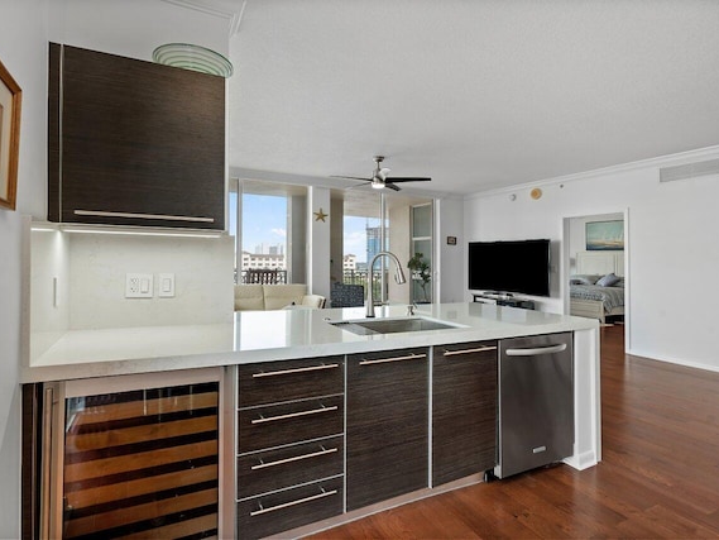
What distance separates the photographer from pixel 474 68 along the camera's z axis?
2848 millimetres

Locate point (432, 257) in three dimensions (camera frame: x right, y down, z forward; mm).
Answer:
(1399, -244, 7979)

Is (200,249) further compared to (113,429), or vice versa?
(200,249)

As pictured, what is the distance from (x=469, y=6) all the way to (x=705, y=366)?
16.0 feet

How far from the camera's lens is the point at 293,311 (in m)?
2.71

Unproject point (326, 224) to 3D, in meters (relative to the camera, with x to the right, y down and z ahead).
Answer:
(-0.54, -0.74, 6.74)

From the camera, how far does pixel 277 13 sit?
2.23m

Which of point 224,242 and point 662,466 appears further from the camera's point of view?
point 662,466

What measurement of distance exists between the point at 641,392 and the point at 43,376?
14.7ft

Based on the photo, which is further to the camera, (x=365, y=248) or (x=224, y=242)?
(x=365, y=248)

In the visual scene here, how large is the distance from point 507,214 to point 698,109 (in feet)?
12.7

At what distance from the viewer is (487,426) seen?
210cm

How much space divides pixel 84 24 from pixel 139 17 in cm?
24

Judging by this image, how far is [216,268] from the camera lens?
2.07 metres

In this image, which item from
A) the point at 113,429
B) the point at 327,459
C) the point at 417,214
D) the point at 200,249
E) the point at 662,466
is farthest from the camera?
the point at 417,214

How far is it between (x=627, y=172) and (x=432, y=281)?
11.6ft

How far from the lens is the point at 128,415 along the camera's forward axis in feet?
4.57

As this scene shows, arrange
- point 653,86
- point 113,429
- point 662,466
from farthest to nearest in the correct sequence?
point 653,86
point 662,466
point 113,429

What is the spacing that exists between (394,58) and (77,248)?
2153mm

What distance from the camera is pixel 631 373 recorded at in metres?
4.51

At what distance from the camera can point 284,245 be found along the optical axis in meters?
6.82

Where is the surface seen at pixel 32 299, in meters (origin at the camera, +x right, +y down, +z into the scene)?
(-1.05, 0.09, 1.32)

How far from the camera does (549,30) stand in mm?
2376
